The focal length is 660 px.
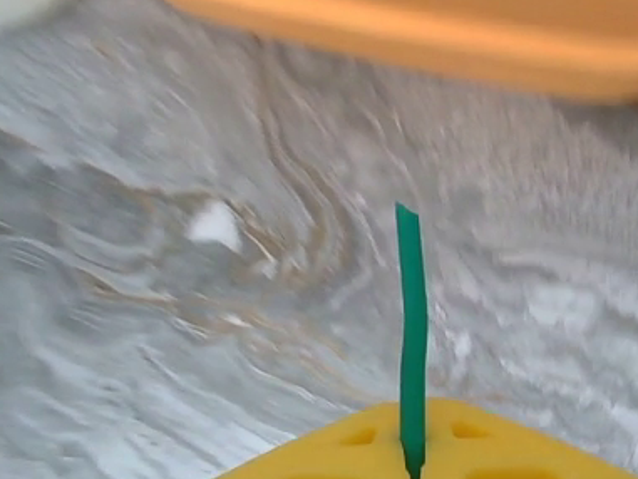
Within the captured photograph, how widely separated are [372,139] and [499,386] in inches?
3.98

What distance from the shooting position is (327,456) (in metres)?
0.08

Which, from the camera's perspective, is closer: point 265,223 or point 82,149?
point 265,223

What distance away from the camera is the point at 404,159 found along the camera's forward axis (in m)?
0.24

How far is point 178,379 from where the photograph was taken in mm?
256

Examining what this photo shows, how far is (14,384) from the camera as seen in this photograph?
0.28 metres

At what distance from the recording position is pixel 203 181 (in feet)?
0.87

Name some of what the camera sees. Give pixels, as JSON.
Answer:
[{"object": "green cable", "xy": [407, 302]}]

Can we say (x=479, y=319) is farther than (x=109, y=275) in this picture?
No

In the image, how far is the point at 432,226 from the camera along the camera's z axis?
237 mm

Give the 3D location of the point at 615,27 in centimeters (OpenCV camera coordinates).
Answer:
(10.9, -7.8, 22.4)

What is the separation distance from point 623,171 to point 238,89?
15.2 centimetres

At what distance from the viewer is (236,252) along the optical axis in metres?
0.26

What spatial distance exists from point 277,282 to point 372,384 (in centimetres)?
5.2

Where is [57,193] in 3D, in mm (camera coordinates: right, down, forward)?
(-106, -19, 282)

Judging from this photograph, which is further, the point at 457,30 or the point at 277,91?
the point at 277,91

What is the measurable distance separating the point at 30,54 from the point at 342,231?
162mm

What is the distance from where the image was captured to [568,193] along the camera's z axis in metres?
0.23
